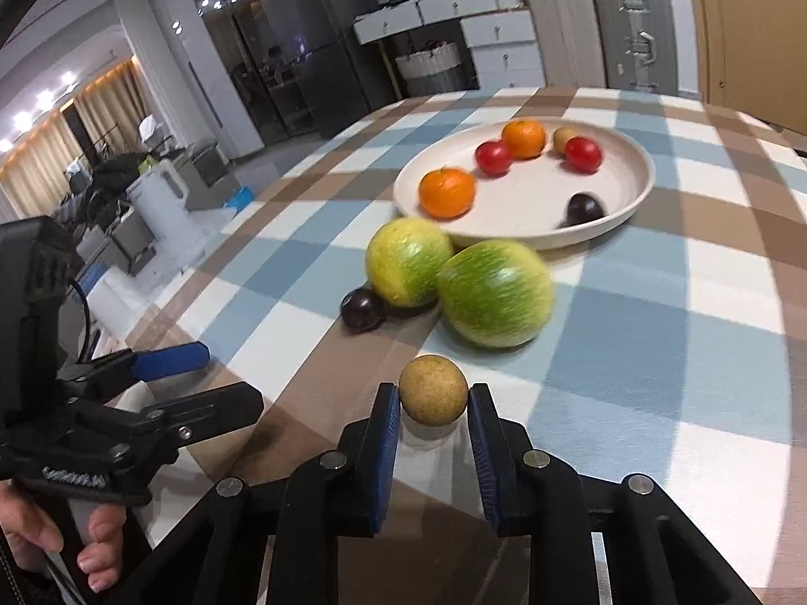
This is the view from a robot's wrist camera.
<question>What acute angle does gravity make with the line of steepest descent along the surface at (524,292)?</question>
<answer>39°</answer>
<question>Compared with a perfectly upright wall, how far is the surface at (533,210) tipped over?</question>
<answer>90°</answer>
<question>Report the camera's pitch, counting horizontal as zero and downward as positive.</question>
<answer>43°</answer>
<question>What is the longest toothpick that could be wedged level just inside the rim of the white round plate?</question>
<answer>19.0 centimetres</answer>
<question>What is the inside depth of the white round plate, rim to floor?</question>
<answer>2.5 centimetres</answer>
